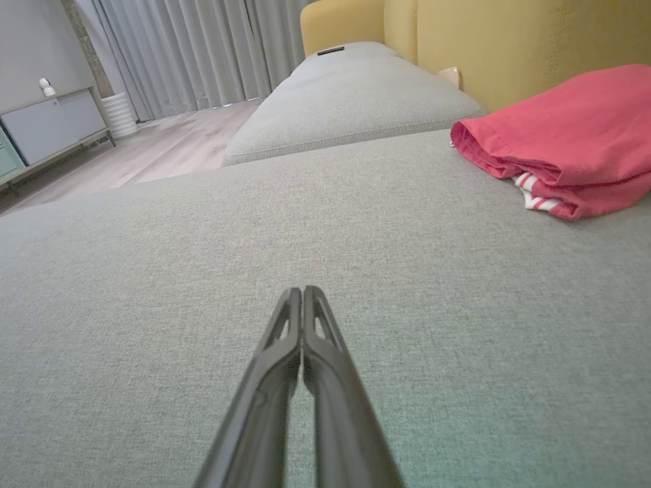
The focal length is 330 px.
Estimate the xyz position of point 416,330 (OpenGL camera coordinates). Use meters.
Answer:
(0.048, -0.046, -0.178)

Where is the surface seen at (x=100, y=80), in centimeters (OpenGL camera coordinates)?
(-206.0, 151.0, -297.8)

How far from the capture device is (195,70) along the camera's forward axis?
3.586 m

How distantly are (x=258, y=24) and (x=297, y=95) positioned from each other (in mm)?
3069

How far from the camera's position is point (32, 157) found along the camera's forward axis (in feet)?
6.679

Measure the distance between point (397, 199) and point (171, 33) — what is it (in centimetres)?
411.8

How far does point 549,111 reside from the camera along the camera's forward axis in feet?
0.976

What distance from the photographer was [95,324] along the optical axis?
0.215 metres

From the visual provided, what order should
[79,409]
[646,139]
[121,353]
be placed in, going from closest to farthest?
[79,409] → [121,353] → [646,139]

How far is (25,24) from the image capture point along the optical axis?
2.448 m

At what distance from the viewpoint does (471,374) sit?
158mm

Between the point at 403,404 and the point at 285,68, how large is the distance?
3.931 metres

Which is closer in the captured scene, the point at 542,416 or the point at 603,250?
the point at 542,416

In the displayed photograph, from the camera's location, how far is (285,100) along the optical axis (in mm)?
908

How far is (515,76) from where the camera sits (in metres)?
0.624

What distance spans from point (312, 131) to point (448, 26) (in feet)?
2.074

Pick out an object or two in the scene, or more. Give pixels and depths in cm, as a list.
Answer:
- red garment (603, 135): 26.2 cm

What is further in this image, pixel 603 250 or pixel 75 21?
pixel 75 21
